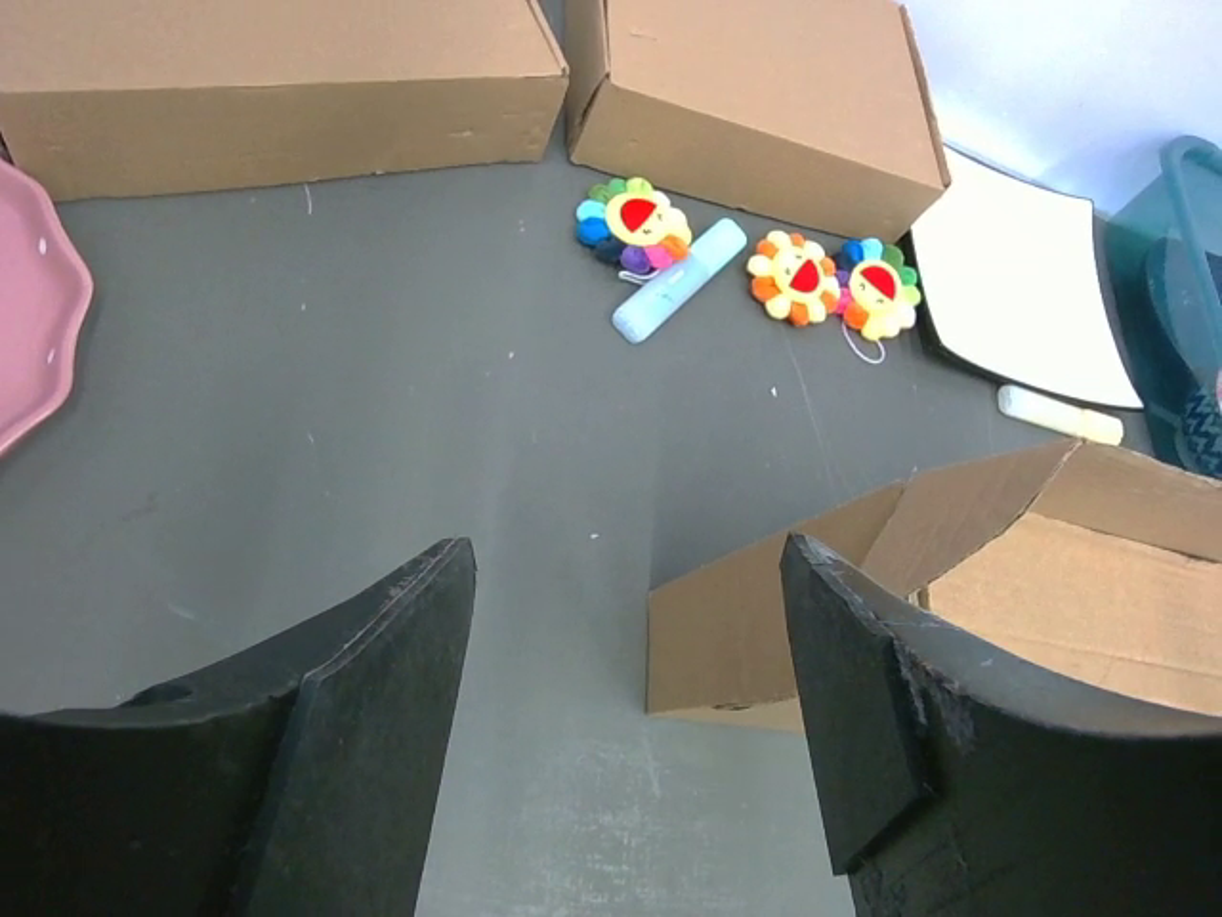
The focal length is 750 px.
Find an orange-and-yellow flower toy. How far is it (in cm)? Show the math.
Position in the image: (791, 268)
Opposite edges: (763, 240), (824, 318)
Apparent size = √((824 − 763)² + (318 − 240)²) = 99 px
Actual size ≈ 6.5 cm
Distance from the camera = focal length × actual size / apparent size = 750 × 6.5 / 99 = 49.2 cm
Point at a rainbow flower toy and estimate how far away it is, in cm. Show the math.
Position in the image: (634, 230)
Opposite edges: (592, 188), (669, 265)
Apparent size = √((669 − 592)² + (265 − 188)²) = 109 px
Actual size ≈ 6.8 cm
Distance from the camera = focal length × actual size / apparent size = 750 × 6.8 / 109 = 46.8 cm
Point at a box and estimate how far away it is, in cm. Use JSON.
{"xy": [787, 109], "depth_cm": 47.0}
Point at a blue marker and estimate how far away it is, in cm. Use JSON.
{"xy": [646, 310], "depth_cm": 43.0}
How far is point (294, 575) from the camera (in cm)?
31.9
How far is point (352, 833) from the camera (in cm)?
8.7
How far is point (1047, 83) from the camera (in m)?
0.634
